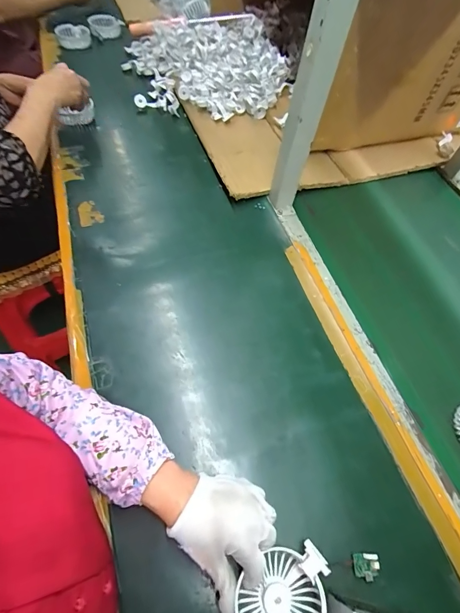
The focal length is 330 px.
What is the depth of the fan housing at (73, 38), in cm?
88.4
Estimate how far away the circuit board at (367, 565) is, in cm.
36.3
